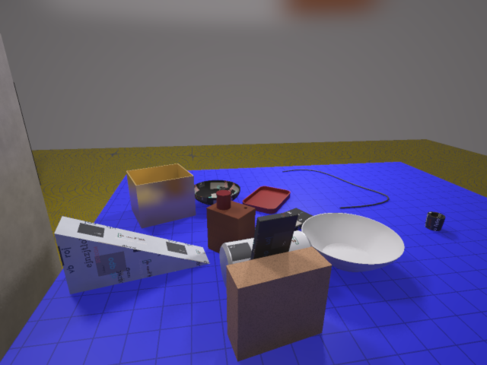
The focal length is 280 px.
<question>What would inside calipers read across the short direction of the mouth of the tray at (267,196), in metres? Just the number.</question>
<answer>0.077</answer>
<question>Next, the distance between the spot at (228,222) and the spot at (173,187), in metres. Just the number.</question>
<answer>0.170</answer>
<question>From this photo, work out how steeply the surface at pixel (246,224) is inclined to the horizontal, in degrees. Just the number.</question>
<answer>90</answer>
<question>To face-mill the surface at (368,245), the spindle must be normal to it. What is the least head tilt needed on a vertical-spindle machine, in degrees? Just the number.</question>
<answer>41</answer>
